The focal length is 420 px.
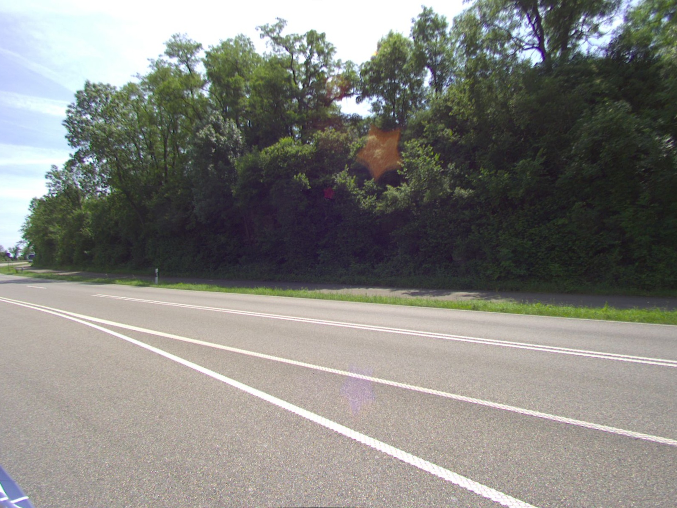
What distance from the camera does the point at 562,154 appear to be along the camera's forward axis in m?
18.5

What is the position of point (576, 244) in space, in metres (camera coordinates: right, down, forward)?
(9.50, -0.38, 17.34)

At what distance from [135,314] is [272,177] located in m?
15.4

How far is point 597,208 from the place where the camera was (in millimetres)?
17085

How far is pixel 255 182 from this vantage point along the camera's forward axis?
87.7 feet

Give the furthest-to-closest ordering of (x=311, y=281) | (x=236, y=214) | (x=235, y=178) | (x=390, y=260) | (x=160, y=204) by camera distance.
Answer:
(x=160, y=204) → (x=236, y=214) → (x=235, y=178) → (x=311, y=281) → (x=390, y=260)

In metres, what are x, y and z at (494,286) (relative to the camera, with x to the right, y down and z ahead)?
(6.71, 1.36, 18.49)

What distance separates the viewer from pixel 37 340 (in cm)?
777

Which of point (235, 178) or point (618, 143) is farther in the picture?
point (235, 178)

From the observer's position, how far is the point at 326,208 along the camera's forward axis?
86.0 ft

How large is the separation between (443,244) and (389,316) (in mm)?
11160

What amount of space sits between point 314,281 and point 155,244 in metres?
22.7

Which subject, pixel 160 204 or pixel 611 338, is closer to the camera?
pixel 611 338

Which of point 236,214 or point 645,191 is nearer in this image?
point 645,191

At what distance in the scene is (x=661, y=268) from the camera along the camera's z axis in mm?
15510

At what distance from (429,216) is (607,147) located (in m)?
8.01

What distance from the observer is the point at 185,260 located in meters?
35.7

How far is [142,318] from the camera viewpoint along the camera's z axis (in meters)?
10.8

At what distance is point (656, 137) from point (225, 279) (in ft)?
83.5

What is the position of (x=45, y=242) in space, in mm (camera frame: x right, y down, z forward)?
(-53996, -2085, 75465)

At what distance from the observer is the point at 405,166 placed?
71.0 ft

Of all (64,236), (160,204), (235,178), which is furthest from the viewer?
(64,236)

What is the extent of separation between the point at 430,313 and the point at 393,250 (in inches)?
506
